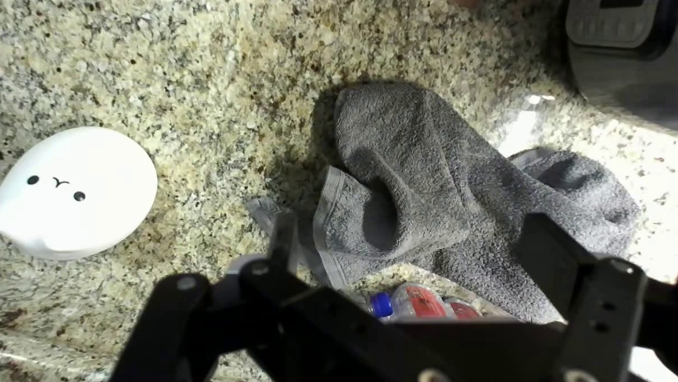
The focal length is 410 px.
Question: Looking at this photo, what's the depth of the point at <196, 163>?
Answer: 47.0cm or so.

Question: Quick one: depth of the point at <57, 375>?
Answer: The camera is 41.8cm from the point at <57, 375>.

Question: The point at <92, 272>: less than 22cm from camera? Write 1 for yes and 0 for no.
Answer: 0

Question: depth of the point at <278, 160>
Answer: That's 47.8cm.

Question: Along the viewing direction, how far away is the point at <403, 38>?
Answer: The point at <403, 38> sits about 44.2cm away.

Question: Check: the point at <222, 211> nearer than 20cm to camera? Write 1 for yes and 0 for no.
Answer: 0

Question: Along the viewing direction, how far away is the point at <8, 260>?
Answer: The camera is 49.0cm from the point at <8, 260>.

